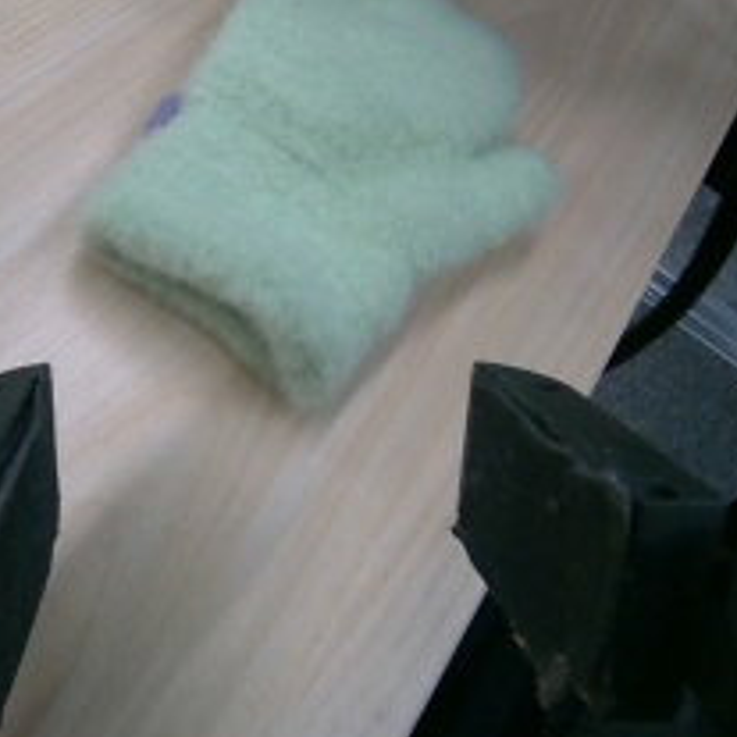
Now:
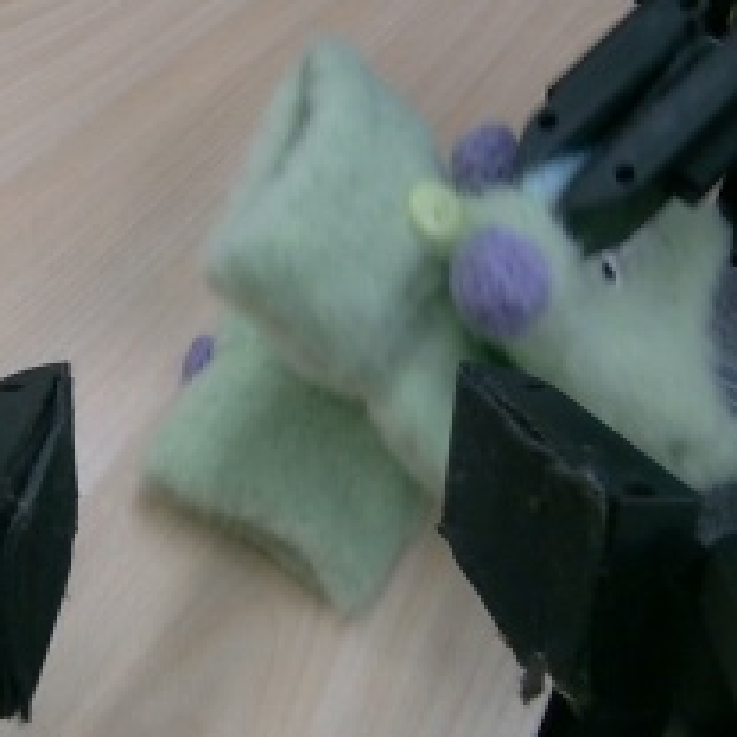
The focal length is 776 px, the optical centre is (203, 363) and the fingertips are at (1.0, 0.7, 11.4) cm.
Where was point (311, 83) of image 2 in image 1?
out of view
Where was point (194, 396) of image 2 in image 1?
[152, 149]
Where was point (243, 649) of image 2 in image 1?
[177, 444]
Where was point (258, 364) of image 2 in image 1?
[232, 122]
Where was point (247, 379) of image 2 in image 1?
[218, 136]
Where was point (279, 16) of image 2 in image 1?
out of view
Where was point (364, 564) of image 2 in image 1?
[330, 348]
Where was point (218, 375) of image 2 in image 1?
[185, 129]
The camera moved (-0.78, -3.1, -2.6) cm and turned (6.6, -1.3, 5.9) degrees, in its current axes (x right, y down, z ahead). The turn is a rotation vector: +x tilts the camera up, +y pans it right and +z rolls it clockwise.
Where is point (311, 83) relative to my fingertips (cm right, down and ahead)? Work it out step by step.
Match in image 1: out of view, so can't triangulate
Estimated depth ~ 13.4 cm
Right of the camera = (x - centre x) * depth / focal length = (311 - 203) * 13.4 / 776 = 1.9 cm
Down from the camera = (y - centre y) * depth / focal length = (83 - 363) * 13.4 / 776 = -4.8 cm
From the fingertips = (right, down, depth) - fingertips = (1.9, -4.8, 13.4) - (1.0, 0.7, 11.4) = (0.9, -5.5, 2.0) cm
Between the fingers? no
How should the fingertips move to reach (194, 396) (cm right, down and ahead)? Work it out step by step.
Match in image 1: (152, 149)
Lens distortion: small
Without the rotation = (152, 149) rotated by (-6.6, 1.3, -5.9) degrees = (154, 248)
Shift in y = 248 - 396 = -148 px
Pixels from centre = 248 - 363 = -115 px
Depth = (focal length * move down - pixels from centre * move ahead) / shift = (776 * (-3.1) - (-115) * (-2.6)) / (-148) = (-2405.6 - 299) / (-148) = -2704.6 / (-148) = 18.3 cm
Right of the camera = (x - centre x) * depth / focal length = (194 - 203) * 18.3 / 776 = -0.2 cm
Down from the camera = (y - centre y) * depth / focal length = (396 - 363) * 18.3 / 776 = 0.8 cm
From the fingertips = (right, down, depth) - fingertips = (-0.2, 0.8, 18.3) - (1.0, 0.7, 11.4) = (-1.2, 0.1, 6.9) cm
Between the fingers? no
